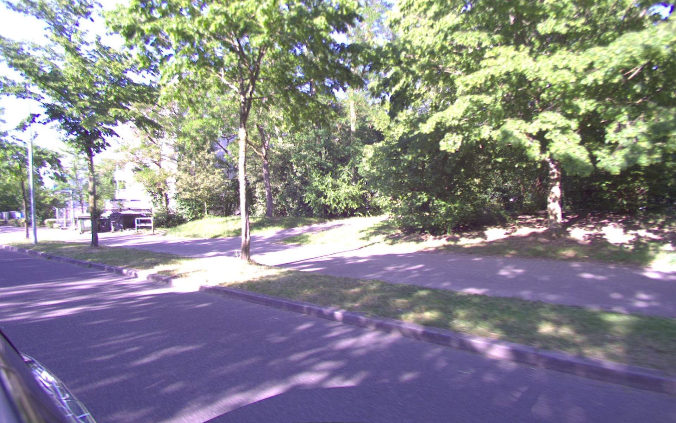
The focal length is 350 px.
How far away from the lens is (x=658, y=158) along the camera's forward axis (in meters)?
5.80

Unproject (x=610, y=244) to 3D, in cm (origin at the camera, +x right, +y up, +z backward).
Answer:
(720, -87, -911)

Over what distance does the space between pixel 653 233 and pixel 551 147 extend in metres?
4.34

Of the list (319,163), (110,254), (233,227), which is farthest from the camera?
(319,163)

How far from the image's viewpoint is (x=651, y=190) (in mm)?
12435

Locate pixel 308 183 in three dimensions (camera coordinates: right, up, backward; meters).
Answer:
(-1.65, 1.75, -23.69)

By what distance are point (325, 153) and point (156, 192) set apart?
13.6 meters

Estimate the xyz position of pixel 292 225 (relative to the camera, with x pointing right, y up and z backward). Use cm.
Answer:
(-230, -84, -2019)

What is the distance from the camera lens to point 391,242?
1297cm

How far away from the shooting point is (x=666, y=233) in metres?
9.72

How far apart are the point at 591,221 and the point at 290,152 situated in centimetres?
1841

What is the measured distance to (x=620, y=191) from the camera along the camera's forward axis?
12934 mm

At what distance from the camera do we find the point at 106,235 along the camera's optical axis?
2441 cm

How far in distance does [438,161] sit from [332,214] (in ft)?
36.7

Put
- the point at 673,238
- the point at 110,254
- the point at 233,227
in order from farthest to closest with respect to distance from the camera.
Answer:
1. the point at 233,227
2. the point at 110,254
3. the point at 673,238

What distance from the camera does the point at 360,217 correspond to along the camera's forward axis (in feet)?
76.8

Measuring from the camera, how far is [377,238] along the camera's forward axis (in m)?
14.2

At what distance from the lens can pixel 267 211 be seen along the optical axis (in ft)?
81.1

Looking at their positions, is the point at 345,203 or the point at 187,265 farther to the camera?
the point at 345,203

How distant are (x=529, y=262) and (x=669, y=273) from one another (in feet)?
7.92

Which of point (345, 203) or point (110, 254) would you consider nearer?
point (110, 254)

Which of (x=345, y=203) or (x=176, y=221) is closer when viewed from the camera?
(x=345, y=203)

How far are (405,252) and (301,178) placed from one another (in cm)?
1395
